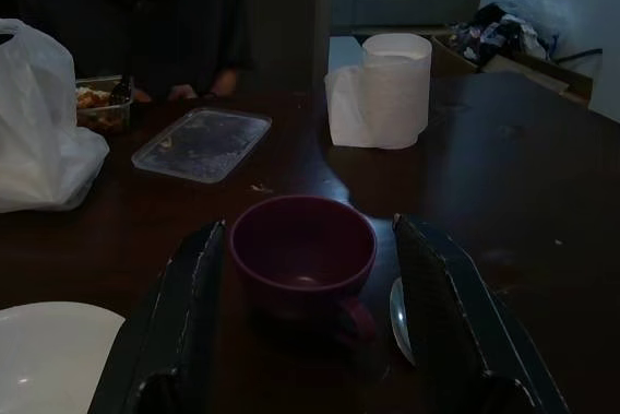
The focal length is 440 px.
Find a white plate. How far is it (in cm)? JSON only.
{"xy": [12, 375], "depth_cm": 24.9}
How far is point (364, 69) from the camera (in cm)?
49.5
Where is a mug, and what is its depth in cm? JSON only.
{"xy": [303, 249], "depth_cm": 32.5}
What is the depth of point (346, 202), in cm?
43.1
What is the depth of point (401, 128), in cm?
50.5
